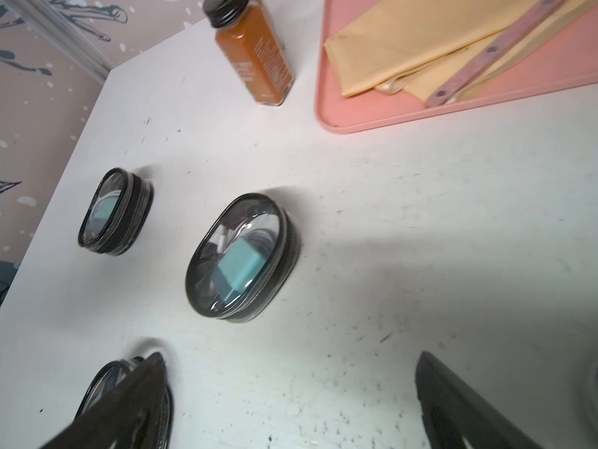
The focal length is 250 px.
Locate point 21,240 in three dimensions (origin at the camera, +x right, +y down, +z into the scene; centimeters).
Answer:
(-54.0, 2.8, 46.8)

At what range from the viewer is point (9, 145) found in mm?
462

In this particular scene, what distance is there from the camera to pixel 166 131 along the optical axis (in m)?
0.382

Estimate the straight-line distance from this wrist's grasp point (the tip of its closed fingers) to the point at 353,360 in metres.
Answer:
0.096

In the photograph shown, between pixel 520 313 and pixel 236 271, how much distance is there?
0.184 meters

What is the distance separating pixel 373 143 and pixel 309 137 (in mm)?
67

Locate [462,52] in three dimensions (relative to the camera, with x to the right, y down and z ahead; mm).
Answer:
(137, -135, 215)

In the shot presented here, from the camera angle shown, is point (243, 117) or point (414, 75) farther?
point (243, 117)

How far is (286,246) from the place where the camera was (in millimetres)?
199

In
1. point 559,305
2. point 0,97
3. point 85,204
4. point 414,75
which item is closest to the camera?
point 559,305

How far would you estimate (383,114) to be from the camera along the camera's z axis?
0.757 feet

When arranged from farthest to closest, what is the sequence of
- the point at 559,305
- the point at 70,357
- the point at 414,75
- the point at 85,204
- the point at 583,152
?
the point at 85,204 > the point at 70,357 > the point at 414,75 > the point at 583,152 > the point at 559,305

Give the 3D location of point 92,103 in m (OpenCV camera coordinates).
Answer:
(-0.508, -0.277, 0.596)

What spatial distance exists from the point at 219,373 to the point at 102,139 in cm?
49.0

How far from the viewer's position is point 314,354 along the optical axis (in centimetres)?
18.6

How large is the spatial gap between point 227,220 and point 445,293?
0.570 ft

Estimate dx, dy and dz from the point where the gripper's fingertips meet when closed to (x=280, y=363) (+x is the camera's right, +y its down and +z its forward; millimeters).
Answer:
(-12, 49, 98)

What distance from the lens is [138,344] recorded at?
256 millimetres

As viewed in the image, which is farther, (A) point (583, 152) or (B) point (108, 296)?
(B) point (108, 296)

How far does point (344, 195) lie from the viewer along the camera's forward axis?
0.727 feet

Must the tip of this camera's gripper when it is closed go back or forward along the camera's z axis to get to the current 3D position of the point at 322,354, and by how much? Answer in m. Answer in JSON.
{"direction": "forward", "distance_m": 0.088}

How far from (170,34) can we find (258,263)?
1.963 feet

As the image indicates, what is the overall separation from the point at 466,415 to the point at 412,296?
10.8 centimetres

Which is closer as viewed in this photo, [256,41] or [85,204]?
[256,41]

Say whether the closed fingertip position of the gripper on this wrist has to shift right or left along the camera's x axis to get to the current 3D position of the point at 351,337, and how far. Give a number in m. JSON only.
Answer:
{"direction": "right", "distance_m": 0.040}

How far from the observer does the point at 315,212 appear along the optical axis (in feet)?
0.743

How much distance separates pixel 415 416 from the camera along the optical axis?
15.2 centimetres
